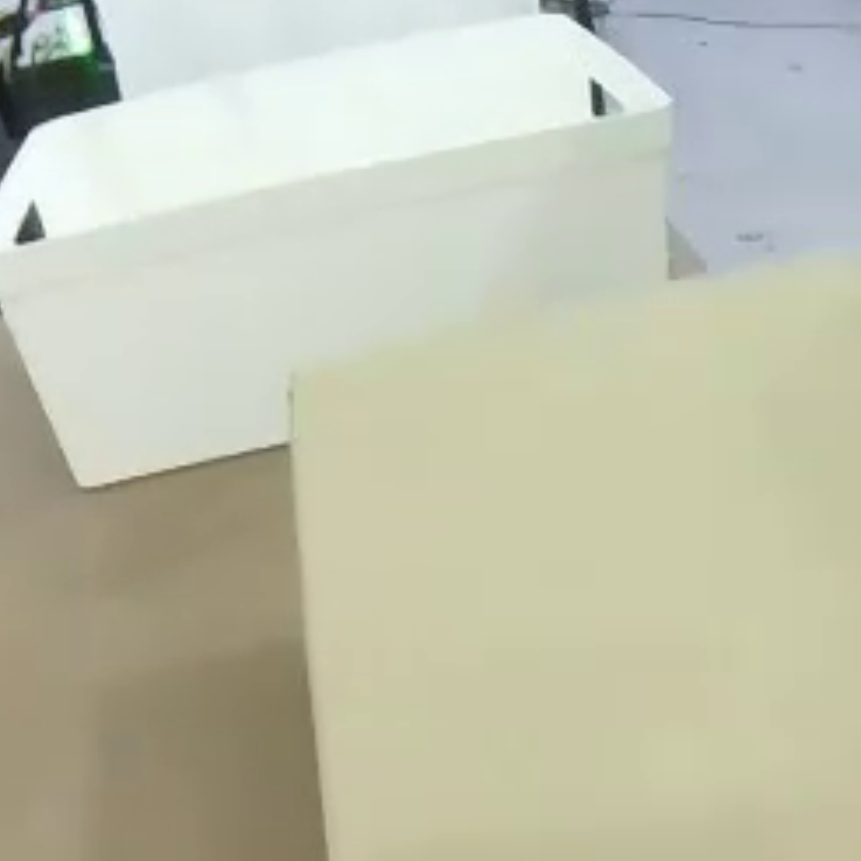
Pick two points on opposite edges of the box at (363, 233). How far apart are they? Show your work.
True span ≈ 32.9 cm
Opposite edges: (9, 318), (666, 162)
Span in the image = √((666 − 9)² + (318 − 162)²) = 675 px
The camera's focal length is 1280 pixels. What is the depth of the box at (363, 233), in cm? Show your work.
Depth = focal length × true span ÷ span in the image = 1280 × 32.9 ÷ 675 = 62.4 cm
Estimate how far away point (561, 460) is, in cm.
37.6
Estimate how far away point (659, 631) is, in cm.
31.0
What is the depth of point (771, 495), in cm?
34.8
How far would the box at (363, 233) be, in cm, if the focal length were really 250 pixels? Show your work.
Depth = focal length × true span ÷ span in the image = 250 × 32.9 ÷ 675 = 12.2 cm
